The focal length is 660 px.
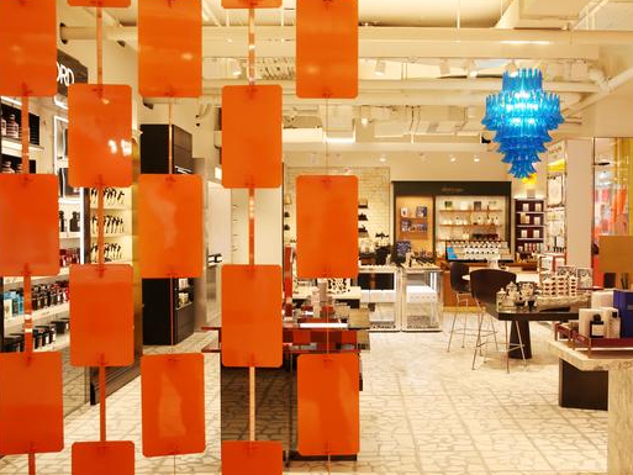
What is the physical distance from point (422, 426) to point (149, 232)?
11.2 ft

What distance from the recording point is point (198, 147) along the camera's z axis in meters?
11.0

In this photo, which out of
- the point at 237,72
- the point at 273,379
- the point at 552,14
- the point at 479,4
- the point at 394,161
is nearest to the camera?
the point at 273,379

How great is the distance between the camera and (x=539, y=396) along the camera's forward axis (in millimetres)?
5786

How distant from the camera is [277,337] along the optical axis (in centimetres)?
216

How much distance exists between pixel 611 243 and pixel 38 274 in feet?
12.0

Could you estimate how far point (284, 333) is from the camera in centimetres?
415

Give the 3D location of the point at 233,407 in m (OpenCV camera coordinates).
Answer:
(-0.53, 1.09, 4.17)

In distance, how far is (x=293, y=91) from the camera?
9360 millimetres

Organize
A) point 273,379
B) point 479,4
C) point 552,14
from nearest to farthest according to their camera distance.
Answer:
point 273,379, point 552,14, point 479,4

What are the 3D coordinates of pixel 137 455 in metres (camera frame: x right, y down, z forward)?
(-1.19, 1.45, 4.35)

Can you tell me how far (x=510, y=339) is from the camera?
7.60m

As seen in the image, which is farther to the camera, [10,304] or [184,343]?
[184,343]

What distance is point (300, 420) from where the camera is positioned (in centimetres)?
217

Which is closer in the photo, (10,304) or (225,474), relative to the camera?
(225,474)

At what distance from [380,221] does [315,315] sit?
10.7 meters

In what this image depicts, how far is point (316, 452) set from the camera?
216cm

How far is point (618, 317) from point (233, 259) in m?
8.95

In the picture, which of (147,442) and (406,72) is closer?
(147,442)

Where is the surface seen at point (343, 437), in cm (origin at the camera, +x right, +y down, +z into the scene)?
(9, 67, 218)

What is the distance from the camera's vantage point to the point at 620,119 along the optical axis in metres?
9.28

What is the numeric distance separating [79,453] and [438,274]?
7371 millimetres

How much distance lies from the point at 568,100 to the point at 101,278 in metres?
8.68
